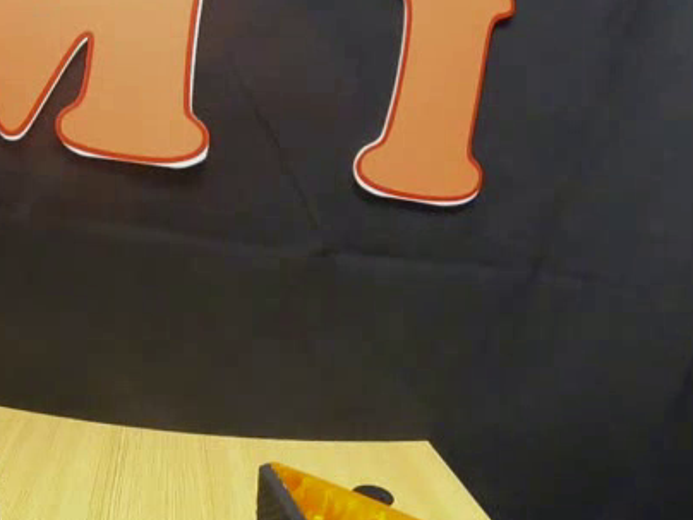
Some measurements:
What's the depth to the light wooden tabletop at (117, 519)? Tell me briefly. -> About 0.463m from the camera.
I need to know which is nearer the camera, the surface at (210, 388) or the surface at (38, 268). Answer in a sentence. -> It looks like the surface at (38, 268) is nearer.
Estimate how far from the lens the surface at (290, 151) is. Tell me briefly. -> Estimated at 0.533m.
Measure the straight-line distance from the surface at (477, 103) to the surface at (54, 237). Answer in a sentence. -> My estimate is 0.461m.
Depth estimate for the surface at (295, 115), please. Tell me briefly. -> 0.521m from the camera.
